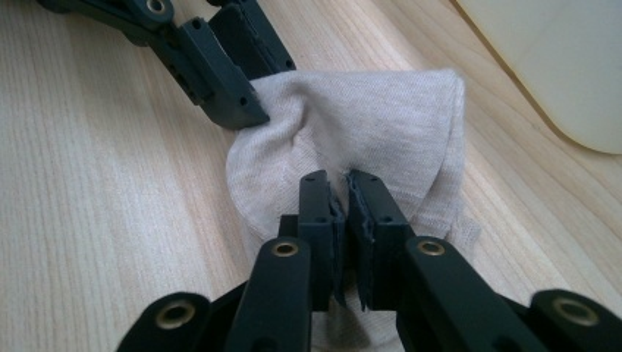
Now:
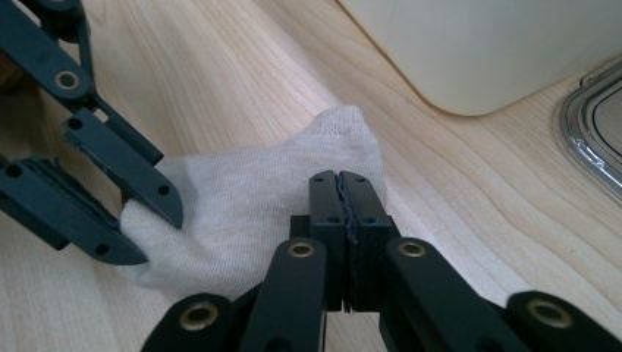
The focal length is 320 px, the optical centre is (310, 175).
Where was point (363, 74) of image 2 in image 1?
[485, 90]
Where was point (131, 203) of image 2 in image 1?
moved
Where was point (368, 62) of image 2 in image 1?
[491, 77]
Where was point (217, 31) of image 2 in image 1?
[328, 23]
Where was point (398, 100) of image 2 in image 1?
[523, 125]
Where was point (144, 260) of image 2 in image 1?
moved
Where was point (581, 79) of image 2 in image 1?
out of view
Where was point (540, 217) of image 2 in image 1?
out of view
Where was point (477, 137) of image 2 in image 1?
[613, 177]
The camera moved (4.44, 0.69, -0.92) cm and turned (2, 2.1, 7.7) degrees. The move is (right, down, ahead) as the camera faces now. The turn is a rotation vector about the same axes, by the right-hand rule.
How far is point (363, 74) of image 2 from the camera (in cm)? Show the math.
Same point in image 1: (485, 90)
Lens distortion: small
Without the rotation = (485, 90) rotated by (-2, -2.1, -7.7) degrees = (457, 82)
Parallax in x = 457 - 363 = 94 px
Pixels from centre = 457 - 310 = 147 px
Depth = (focal length * move right - pixels from centre * move ahead) / parallax = (320 * 4.44 - 147 * (-0.92)) / 94 = (1420.8 - (-135.24)) / 94 = 1556.04 / 94 = 16.6 cm
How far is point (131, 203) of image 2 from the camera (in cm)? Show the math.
Same point in image 1: it moved, so can't triangulate
Depth ~ 9.1 cm
